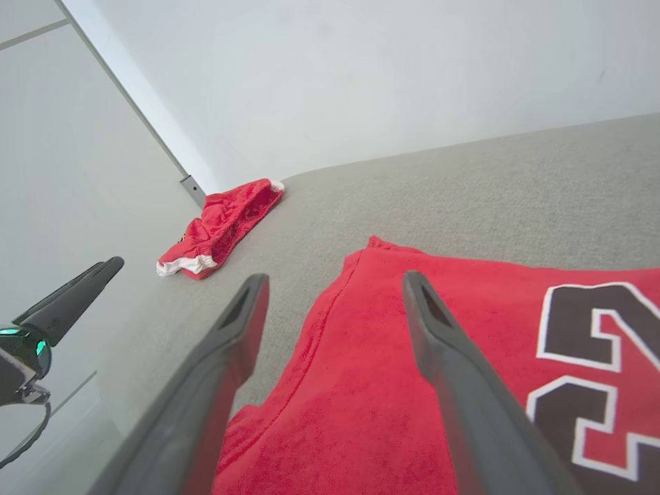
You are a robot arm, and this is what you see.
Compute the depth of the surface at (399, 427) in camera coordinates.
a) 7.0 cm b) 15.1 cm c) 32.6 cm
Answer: b)
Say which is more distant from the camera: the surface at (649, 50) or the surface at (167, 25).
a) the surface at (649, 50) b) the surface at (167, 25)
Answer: b)
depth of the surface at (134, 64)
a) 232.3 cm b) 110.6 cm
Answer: b)
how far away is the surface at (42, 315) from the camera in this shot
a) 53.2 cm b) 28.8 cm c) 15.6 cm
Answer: b)
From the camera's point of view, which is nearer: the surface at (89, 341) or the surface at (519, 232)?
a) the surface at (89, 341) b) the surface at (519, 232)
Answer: b)
